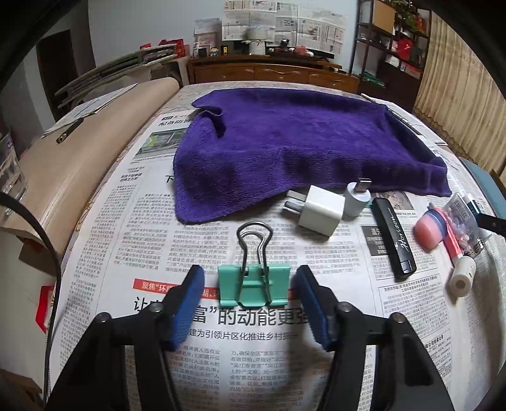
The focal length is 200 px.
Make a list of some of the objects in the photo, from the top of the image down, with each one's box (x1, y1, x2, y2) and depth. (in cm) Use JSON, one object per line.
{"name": "wooden cabinet", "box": [187, 55, 359, 94], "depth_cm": 149.9}
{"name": "purple towel", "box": [174, 88, 451, 223], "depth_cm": 20.7}
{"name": "newspaper", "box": [50, 110, 506, 411], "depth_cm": 13.6}
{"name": "white power adapter", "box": [285, 185, 345, 236], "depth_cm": 12.7}
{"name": "green binder clip", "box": [218, 221, 291, 308], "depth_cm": 10.8}

